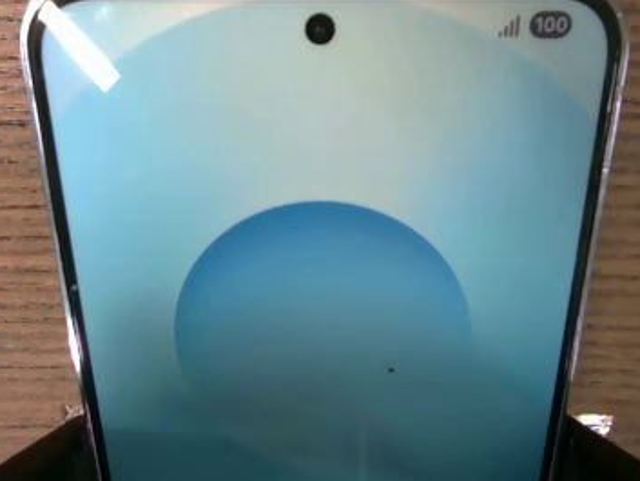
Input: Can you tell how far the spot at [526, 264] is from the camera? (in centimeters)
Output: Its depth is about 7.6 cm.
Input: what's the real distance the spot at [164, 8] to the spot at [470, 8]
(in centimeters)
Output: 3.5 cm
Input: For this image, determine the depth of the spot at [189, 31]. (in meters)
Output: Close to 0.066 m.
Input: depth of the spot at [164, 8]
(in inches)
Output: Maybe 2.6 in.
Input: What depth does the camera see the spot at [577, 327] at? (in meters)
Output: It's 0.086 m away.
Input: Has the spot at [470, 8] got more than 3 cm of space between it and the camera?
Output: yes
